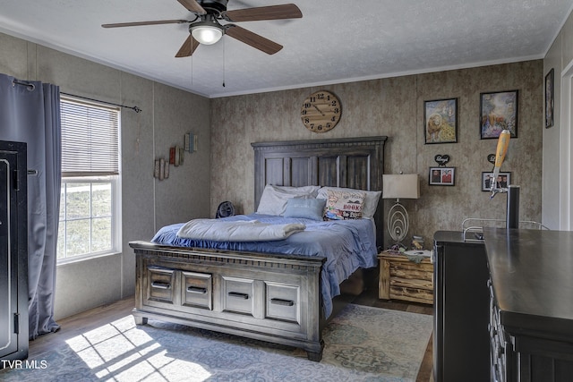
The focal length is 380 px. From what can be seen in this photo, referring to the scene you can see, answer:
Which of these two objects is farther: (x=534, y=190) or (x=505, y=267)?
(x=534, y=190)

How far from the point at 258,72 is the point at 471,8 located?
7.85ft

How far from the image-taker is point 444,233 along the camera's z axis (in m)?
2.11

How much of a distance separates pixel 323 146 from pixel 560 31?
2.59 metres

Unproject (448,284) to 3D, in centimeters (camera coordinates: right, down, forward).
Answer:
(82, 48, 192)

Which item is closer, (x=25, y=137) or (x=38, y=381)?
(x=38, y=381)

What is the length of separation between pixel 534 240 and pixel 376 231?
3.27 m

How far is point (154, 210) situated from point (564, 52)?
14.3 ft

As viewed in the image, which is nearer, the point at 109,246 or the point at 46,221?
the point at 46,221

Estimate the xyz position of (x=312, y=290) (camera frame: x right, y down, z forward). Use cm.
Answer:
(18, 71, 271)

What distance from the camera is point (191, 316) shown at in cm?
312

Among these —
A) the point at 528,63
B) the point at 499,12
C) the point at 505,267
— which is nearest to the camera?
the point at 505,267

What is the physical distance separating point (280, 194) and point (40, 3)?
3.07 metres

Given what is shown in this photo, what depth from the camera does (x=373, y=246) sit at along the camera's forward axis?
4.17 m

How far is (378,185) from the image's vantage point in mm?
4543

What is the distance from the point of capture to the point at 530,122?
3.98m

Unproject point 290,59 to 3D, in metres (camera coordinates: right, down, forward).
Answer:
(0.04, -1.38, 3.97)

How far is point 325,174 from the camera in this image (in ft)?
15.9

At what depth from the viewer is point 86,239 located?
12.8 feet

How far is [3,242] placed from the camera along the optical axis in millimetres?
2611

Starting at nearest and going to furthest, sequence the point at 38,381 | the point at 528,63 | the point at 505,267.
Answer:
the point at 505,267 → the point at 38,381 → the point at 528,63

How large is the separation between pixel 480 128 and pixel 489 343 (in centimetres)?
297

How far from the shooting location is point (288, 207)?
14.7 feet
